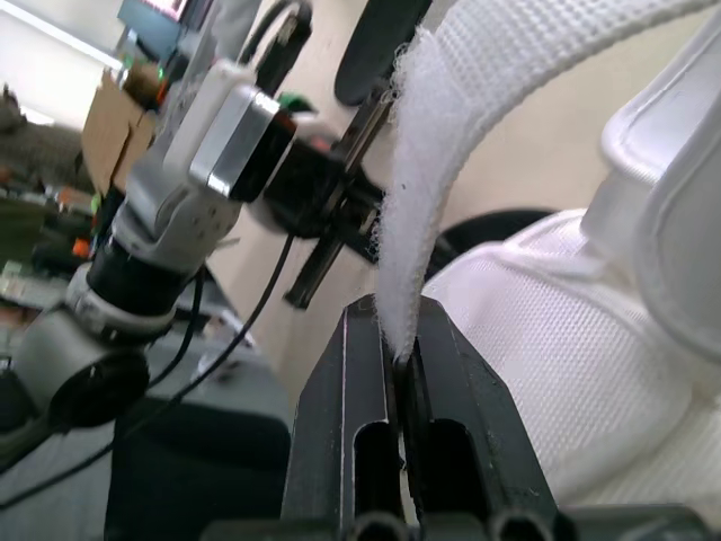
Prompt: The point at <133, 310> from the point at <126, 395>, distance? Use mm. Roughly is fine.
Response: ~59 millimetres

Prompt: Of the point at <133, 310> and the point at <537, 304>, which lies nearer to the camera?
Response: The point at <537, 304>

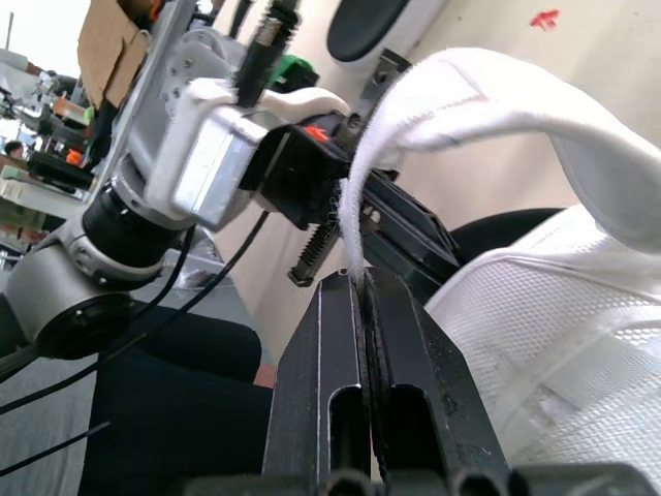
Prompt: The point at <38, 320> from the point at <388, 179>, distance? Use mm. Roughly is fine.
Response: ~227 millimetres

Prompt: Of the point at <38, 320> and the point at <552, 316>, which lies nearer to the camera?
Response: The point at <552, 316>

